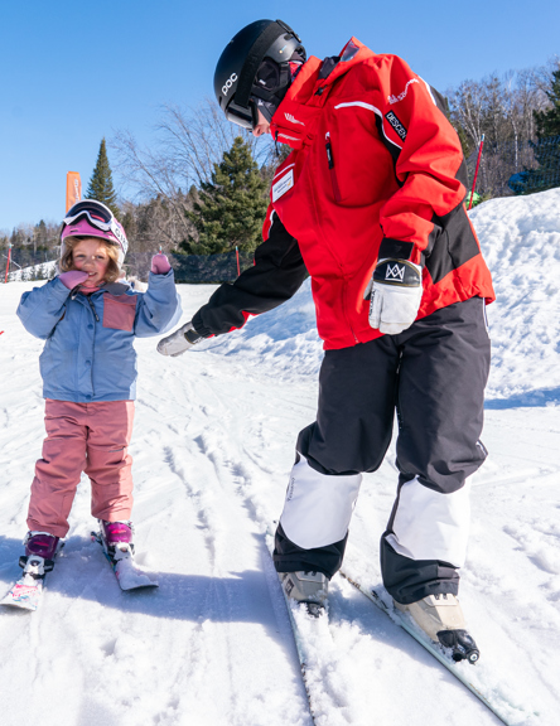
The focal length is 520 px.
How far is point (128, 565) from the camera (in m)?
1.896
